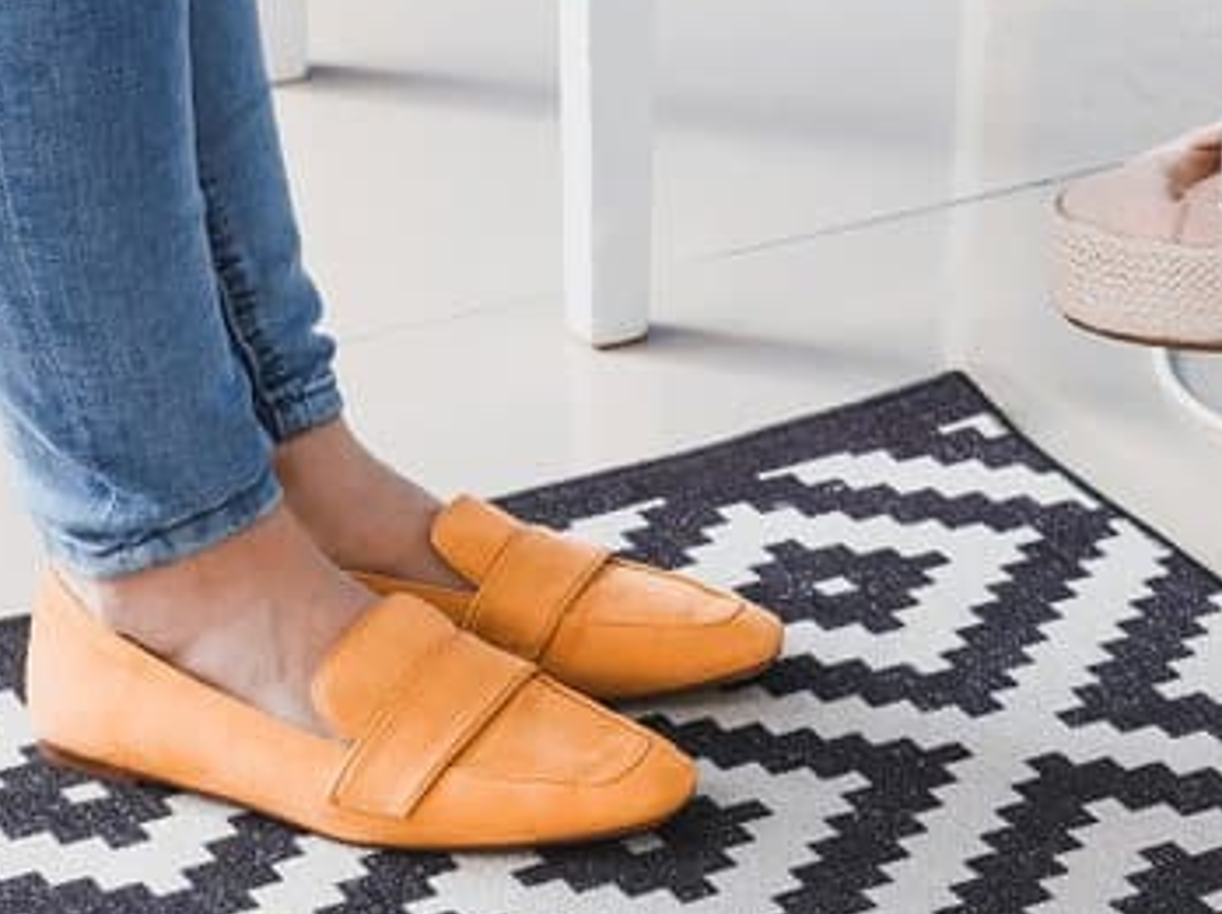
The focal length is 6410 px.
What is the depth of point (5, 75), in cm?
239.1
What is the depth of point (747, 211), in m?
3.138
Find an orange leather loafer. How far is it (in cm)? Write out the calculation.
Position in the image: (379, 744)
Edge pixels: (29, 688), (695, 786)
Size in the image = √((695 - 29)² + (786 - 688)²) = 673 px
Physical size ≈ 26.4 cm
Depth = focal length · physical size / size in the image = 6410 · 26.4 / 673 = 251.4 cm
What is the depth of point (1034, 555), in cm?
275.8
